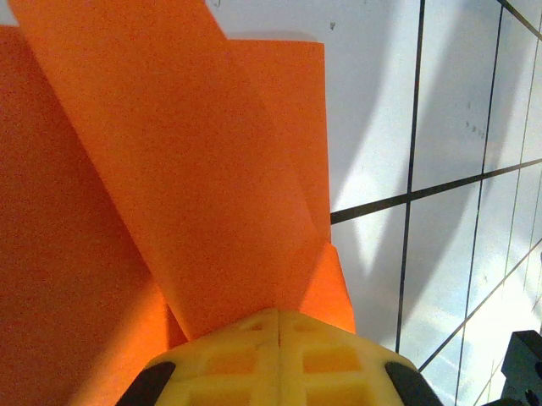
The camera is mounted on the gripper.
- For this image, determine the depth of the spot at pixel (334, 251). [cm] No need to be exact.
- The distance from the camera to the spot at pixel (334, 251) is 10 cm.
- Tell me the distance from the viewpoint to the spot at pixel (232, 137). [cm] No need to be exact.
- The spot at pixel (232, 137) has a depth from the camera of 7 cm.
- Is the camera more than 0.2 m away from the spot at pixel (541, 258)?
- yes
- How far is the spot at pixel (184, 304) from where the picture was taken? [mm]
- The spot at pixel (184, 304) appears at a camera distance of 71 mm.
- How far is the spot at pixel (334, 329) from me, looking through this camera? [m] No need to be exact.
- The camera sees the spot at pixel (334, 329) at a depth of 0.08 m.
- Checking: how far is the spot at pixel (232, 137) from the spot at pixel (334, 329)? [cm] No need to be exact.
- The Euclidean distance from the spot at pixel (232, 137) to the spot at pixel (334, 329) measures 5 cm.
